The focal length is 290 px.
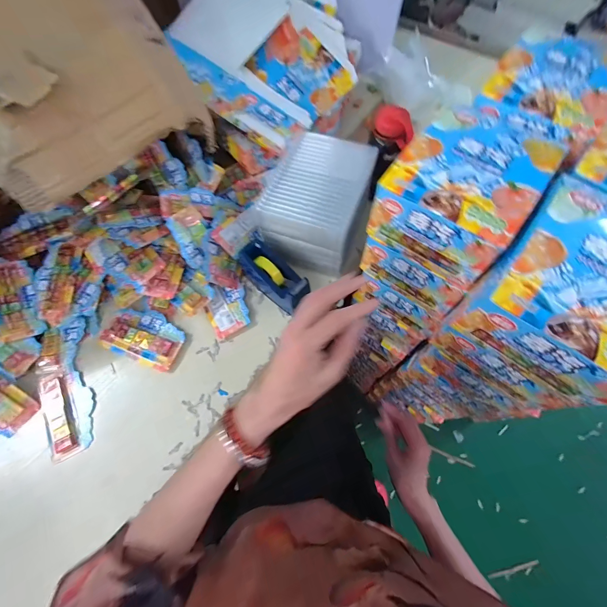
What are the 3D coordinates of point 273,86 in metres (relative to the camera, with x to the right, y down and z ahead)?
(-0.065, -0.464, 0.620)

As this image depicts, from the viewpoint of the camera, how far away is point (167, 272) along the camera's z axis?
1.637 feet

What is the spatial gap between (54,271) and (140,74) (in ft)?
1.215

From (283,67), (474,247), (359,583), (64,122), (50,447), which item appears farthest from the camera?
(283,67)

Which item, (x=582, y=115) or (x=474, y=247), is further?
(x=582, y=115)

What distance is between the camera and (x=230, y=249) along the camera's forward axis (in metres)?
0.519

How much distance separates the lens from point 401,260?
410 millimetres

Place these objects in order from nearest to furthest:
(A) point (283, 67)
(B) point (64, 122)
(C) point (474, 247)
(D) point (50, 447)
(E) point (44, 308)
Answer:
(C) point (474, 247) < (B) point (64, 122) < (D) point (50, 447) < (E) point (44, 308) < (A) point (283, 67)

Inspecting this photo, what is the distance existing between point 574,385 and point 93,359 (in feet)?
2.212

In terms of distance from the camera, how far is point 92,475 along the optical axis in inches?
17.64

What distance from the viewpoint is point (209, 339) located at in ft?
1.693

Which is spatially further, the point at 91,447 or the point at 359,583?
the point at 91,447

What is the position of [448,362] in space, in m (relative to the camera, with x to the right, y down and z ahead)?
(0.221, 0.090, 0.444)

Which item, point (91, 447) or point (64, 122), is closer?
point (64, 122)

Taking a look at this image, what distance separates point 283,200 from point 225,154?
238 mm

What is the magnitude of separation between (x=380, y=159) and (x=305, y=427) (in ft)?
1.782

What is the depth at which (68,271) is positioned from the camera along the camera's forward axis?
521 millimetres

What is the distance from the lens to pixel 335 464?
1.996 feet

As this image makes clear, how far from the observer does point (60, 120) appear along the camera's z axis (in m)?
0.351

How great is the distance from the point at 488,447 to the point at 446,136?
1.131 metres

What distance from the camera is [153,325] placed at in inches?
20.52

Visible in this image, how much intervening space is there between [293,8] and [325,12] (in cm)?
7.0

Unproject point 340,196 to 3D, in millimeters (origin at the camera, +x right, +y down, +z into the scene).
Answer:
(61, -174, 473)
